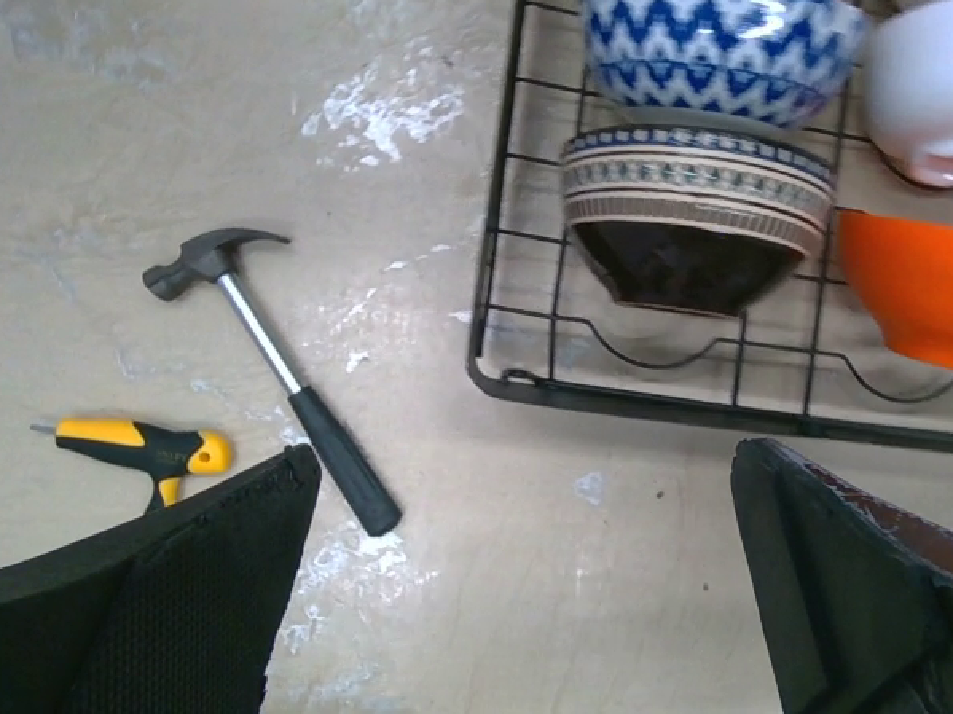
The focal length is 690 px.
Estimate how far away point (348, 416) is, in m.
0.34
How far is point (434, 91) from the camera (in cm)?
33.6
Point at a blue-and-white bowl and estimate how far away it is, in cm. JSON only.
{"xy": [719, 48], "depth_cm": 23.3}
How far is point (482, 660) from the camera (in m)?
0.35
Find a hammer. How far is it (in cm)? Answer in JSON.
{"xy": [203, 263], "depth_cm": 31.5}
